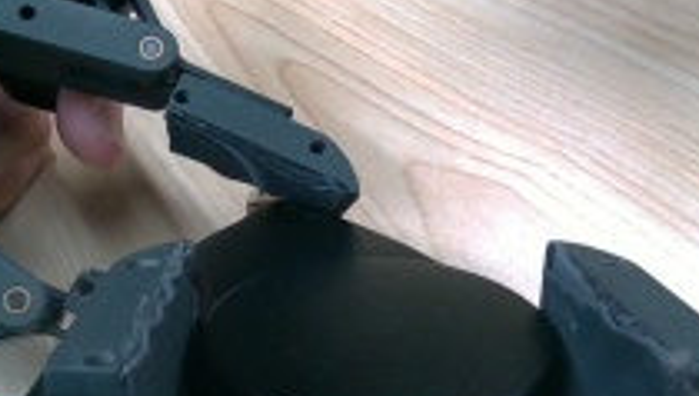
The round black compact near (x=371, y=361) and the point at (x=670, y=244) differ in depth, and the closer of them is the round black compact near (x=371, y=361).
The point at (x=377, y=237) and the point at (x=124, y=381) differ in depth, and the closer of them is the point at (x=124, y=381).
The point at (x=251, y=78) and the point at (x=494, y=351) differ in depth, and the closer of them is the point at (x=494, y=351).
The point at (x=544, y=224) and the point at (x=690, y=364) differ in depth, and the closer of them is the point at (x=690, y=364).
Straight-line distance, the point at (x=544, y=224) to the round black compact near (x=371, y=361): 7 centimetres.
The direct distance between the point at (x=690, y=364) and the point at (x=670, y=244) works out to 7 centimetres.
